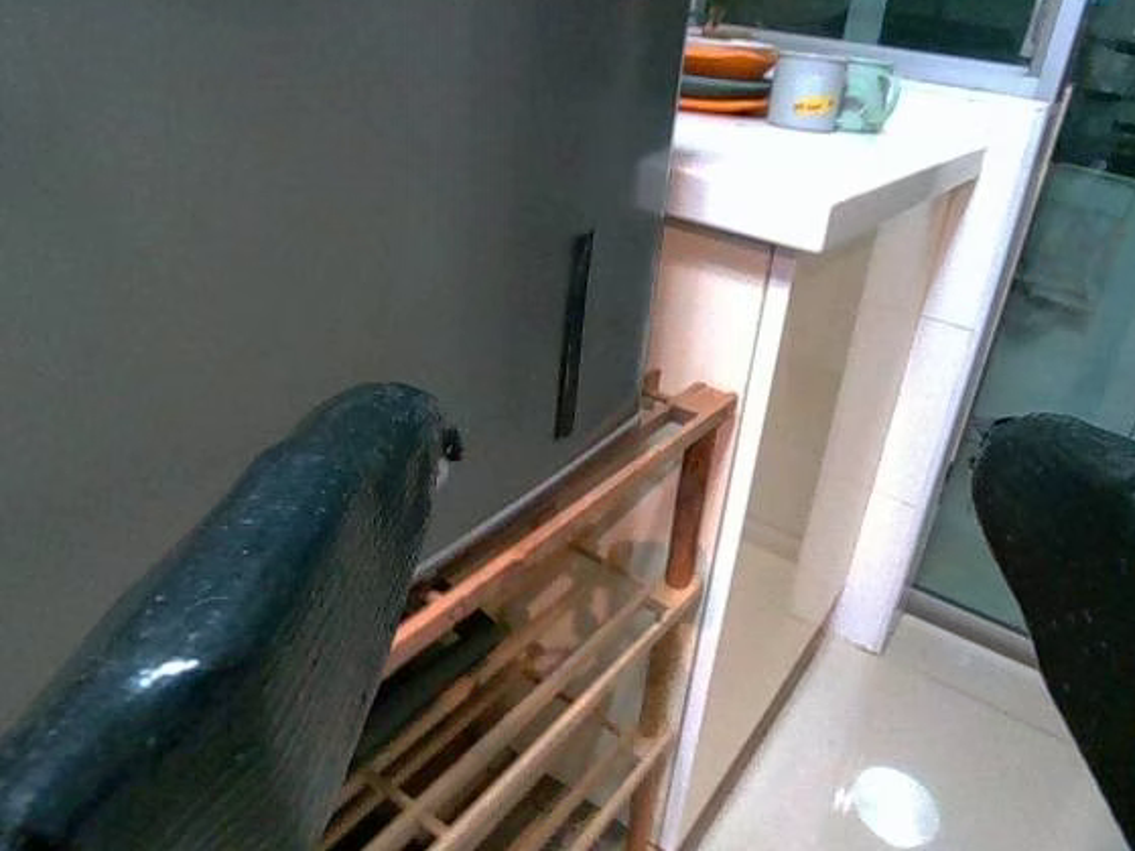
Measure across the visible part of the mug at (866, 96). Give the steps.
True size ≈ 6.2 cm
Endpoints: (845, 93), (897, 101)
Size in pixels = √((897 - 845)² + (101 - 93)²) = 53 px
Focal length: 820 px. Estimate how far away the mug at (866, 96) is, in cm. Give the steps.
Depth = focal length × true size / size in pixels = 820 × 6.2 / 53 = 95.9 cm
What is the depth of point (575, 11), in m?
0.357
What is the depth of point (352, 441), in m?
0.076
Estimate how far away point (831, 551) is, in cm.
102.9
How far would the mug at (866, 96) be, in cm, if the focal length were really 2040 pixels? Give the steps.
Depth = focal length × true size / size in pixels = 2040 × 6.2 / 53 = 238.6 cm
